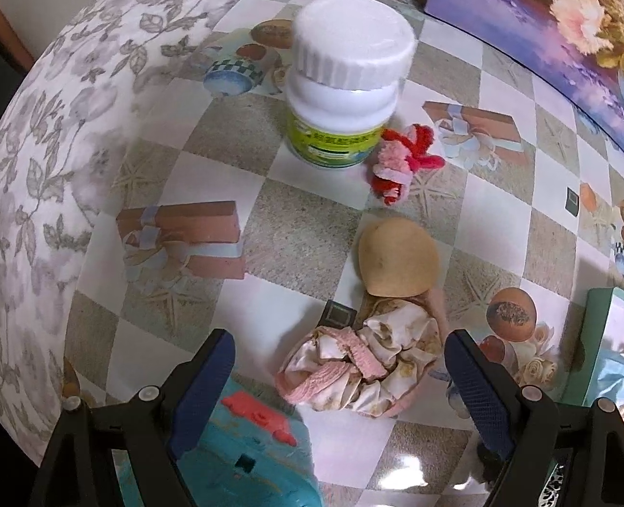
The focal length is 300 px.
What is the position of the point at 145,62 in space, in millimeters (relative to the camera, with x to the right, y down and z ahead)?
(-157, -171, 197)

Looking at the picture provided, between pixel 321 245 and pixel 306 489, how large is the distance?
133 millimetres

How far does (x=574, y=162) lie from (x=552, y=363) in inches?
7.66

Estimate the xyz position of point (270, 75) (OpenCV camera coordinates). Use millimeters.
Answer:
(-34, -135, 195)

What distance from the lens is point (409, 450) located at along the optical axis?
0.530ft

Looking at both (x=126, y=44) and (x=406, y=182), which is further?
(x=126, y=44)

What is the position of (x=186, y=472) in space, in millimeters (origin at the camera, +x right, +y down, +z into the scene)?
(-49, 80, 80)

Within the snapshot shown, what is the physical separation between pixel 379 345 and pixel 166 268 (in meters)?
0.137

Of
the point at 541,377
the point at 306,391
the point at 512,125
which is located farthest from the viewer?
the point at 512,125

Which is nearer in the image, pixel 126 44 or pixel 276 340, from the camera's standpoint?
pixel 276 340

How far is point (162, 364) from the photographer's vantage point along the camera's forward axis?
0.542 ft

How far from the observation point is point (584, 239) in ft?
0.608

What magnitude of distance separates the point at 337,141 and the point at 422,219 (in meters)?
0.082

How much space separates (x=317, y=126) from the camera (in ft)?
0.424

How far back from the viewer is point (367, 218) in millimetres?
182

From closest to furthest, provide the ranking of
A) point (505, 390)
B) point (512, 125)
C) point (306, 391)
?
point (505, 390) < point (306, 391) < point (512, 125)

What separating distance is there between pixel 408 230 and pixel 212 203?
123 millimetres

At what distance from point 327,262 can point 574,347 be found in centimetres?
23.1

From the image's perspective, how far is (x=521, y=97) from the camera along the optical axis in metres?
0.203

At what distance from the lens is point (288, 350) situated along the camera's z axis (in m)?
0.170

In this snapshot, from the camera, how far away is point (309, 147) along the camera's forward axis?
154mm

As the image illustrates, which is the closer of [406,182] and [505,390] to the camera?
[505,390]

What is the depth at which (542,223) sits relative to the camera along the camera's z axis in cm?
18.6
